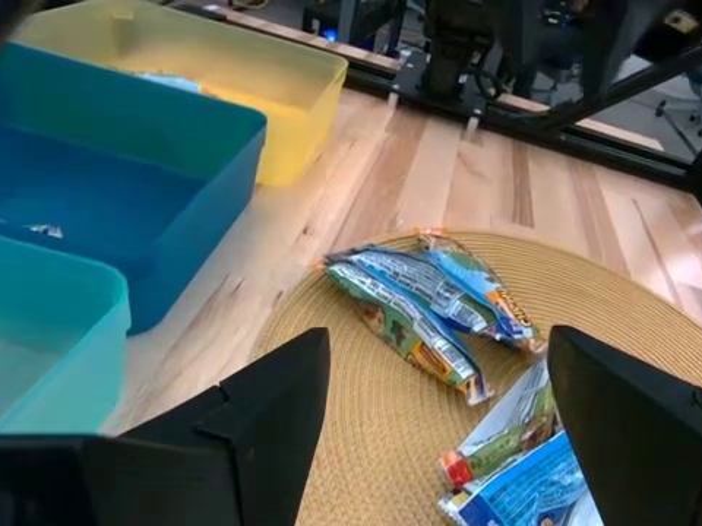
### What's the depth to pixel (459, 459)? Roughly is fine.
22 cm or so.

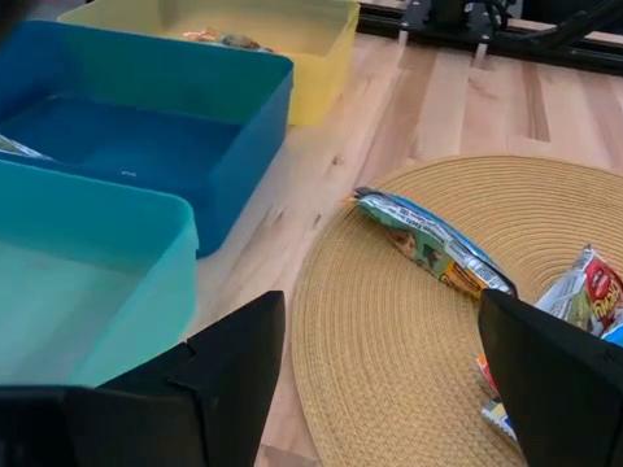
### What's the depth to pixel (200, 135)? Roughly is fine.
39 cm or so.

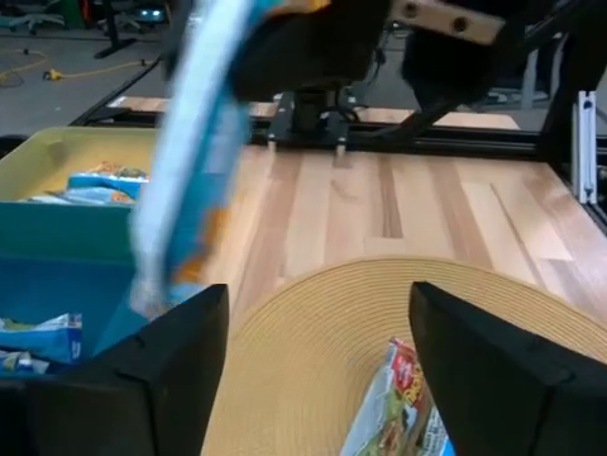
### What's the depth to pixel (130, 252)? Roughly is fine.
41 cm or so.

